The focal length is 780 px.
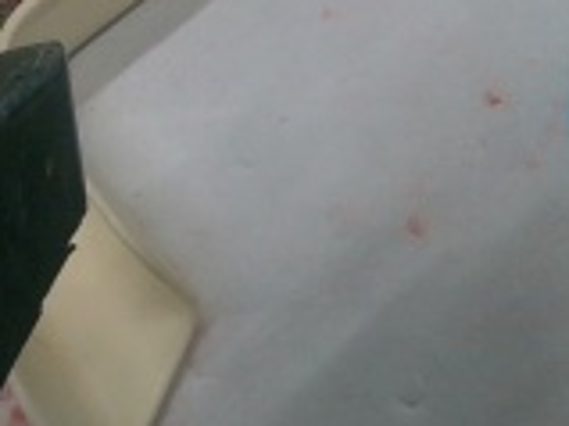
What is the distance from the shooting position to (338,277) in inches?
5.42

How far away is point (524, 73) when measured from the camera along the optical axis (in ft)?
0.47

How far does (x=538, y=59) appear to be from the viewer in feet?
0.47

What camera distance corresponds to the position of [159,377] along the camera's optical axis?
0.14m

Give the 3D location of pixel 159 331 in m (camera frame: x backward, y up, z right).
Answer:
(-0.143, -0.021, -0.022)

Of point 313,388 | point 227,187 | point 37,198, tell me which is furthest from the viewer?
point 227,187

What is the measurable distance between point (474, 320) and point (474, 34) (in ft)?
0.19

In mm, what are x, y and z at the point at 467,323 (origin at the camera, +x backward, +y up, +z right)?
(-128, -18, 30)

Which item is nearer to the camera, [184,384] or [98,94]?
[184,384]

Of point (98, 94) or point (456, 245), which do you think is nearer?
point (456, 245)

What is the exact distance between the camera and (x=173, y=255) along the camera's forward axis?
149 mm

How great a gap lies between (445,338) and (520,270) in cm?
1.7

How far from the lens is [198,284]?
0.476 ft

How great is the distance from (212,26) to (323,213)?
2.13 inches

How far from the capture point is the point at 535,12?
0.15 m

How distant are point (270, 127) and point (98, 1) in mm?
51

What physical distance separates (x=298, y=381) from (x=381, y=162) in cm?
4.2

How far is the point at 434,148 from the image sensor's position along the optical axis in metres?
0.14

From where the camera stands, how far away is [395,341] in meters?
0.13

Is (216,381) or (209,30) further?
(209,30)

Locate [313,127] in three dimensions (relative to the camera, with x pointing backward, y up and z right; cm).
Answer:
(-15.2, 1.7, 0.6)

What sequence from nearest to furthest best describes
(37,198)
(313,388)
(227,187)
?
1. (37,198)
2. (313,388)
3. (227,187)
